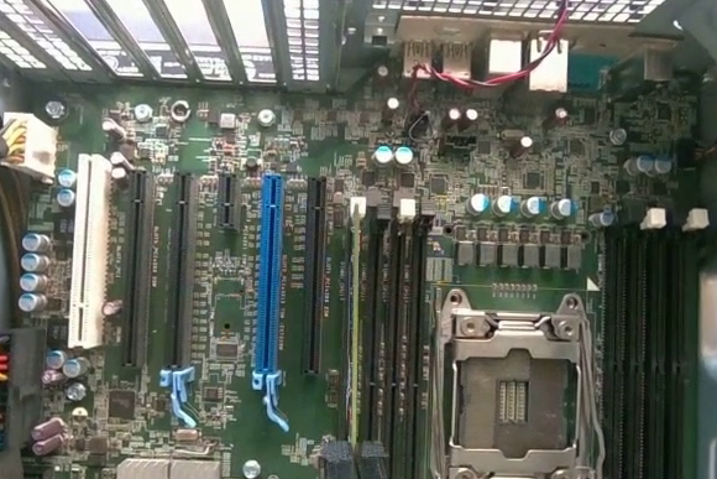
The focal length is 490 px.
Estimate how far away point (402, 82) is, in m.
0.227
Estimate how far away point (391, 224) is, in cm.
22.8
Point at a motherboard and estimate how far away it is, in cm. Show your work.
Pixel: (444, 275)
Edge pixels: (29, 325), (693, 296)
Apparent span = √((693 - 29)² + (325 - 296)²) = 665 px
True span ≈ 31.9 cm
Depth = focal length · true span / apparent span = 490 · 31.9 / 665 = 23.5 cm
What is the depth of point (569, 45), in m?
0.215
